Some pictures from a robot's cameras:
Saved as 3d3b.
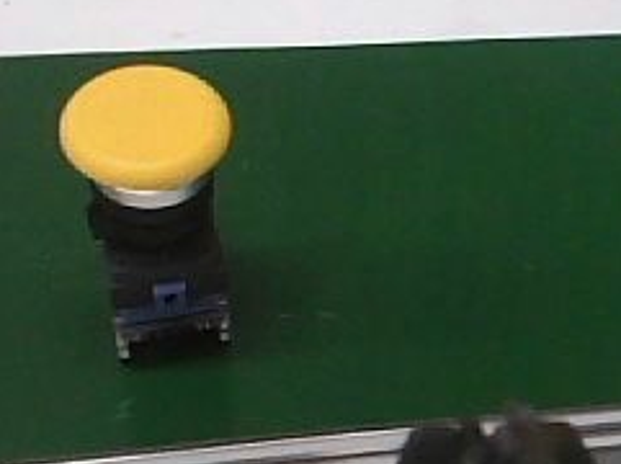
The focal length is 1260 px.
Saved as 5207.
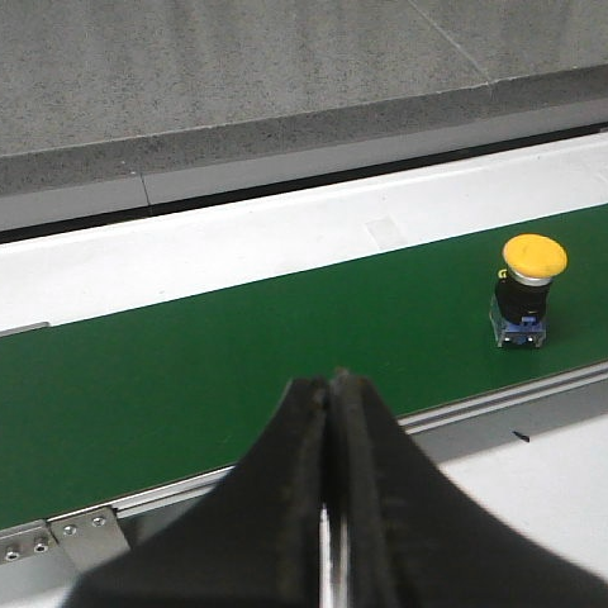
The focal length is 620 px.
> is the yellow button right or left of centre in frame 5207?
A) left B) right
B) right
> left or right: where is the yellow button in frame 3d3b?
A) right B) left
B) left
